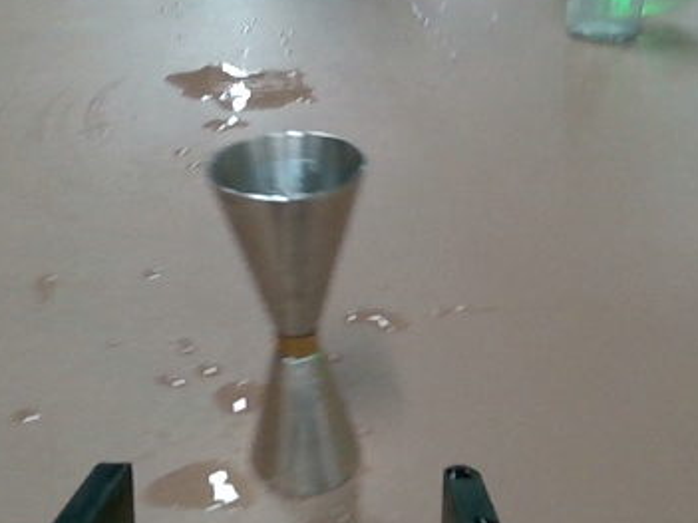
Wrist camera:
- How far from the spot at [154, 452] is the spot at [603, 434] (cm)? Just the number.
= 16.9
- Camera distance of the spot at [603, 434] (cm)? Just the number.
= 29.3
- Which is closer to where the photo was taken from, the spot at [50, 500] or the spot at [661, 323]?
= spot at [50, 500]
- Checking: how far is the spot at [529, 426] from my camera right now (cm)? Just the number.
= 29.8
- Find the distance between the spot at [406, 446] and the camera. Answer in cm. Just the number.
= 29.0
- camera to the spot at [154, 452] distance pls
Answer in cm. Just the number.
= 29.0
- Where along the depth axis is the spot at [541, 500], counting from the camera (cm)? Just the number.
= 26.7
